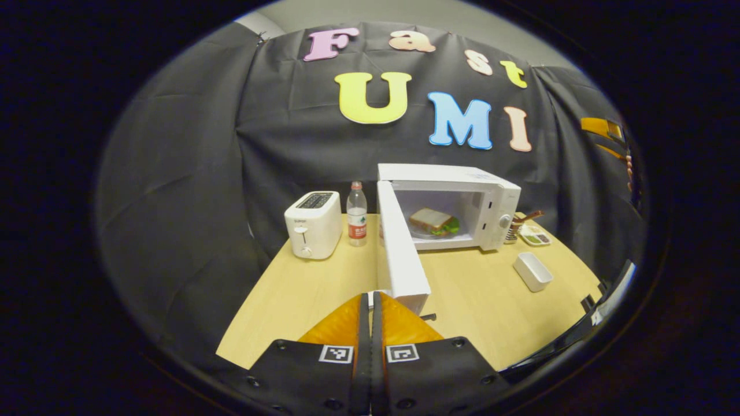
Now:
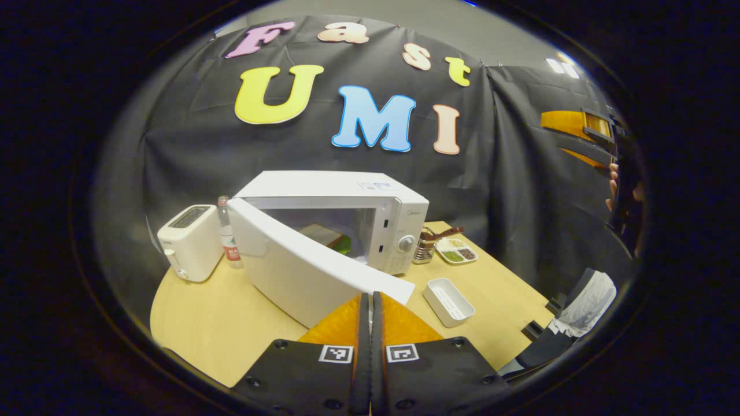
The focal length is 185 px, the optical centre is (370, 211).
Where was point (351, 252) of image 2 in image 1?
[459, 230]
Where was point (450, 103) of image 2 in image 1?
[516, 104]
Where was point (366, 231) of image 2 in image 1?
[473, 213]
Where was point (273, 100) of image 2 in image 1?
[375, 103]
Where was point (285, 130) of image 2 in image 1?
[389, 130]
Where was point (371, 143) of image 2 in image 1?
[460, 142]
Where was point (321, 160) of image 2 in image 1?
[422, 156]
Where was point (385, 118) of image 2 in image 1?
[469, 120]
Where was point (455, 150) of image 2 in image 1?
[528, 147]
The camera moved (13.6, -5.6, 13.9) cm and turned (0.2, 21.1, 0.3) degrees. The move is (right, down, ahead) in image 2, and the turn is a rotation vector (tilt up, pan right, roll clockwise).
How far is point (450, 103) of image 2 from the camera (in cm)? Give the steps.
Match in image 1: (516, 104)
Lens distortion: too large to triangulate
Depth by eye ≈ 77.5 cm
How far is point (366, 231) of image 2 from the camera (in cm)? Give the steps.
Match in image 1: (473, 213)
Lens distortion: too large to triangulate
Depth by eye ≈ 50.1 cm
